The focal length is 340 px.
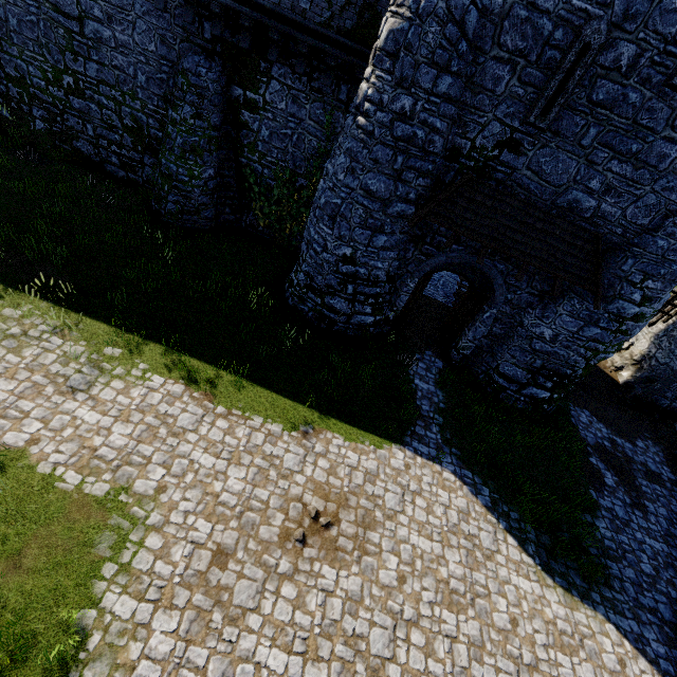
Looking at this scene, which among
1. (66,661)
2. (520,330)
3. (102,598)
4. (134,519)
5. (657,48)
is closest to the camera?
(66,661)

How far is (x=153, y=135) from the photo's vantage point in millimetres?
14102

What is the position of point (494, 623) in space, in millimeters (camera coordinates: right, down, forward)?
(3430, 6267, 7441)

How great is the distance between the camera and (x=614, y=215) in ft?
31.6

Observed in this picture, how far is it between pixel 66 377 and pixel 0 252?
14.5 feet

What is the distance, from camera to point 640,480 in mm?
12859

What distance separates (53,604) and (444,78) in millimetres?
13156

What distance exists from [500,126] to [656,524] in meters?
13.9

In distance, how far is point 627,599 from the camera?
914 cm

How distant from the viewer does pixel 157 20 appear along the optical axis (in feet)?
38.1

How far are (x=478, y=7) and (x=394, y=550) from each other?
12466mm

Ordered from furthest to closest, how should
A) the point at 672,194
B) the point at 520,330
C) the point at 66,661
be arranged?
the point at 520,330
the point at 672,194
the point at 66,661

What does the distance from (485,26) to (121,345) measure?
1198 cm

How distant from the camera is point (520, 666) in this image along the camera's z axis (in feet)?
23.1

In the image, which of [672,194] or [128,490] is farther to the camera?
[672,194]

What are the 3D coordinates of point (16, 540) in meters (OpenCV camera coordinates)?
(-5.59, 3.50, 5.88)

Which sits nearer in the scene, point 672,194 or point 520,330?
point 672,194

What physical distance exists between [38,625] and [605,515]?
14721mm

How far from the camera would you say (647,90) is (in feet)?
26.0

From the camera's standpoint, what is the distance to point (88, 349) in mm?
8875

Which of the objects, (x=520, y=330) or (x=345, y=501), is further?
(x=520, y=330)

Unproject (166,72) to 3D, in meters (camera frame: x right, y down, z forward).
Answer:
(-6.37, -9.85, 12.54)

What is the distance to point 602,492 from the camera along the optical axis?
11.8m
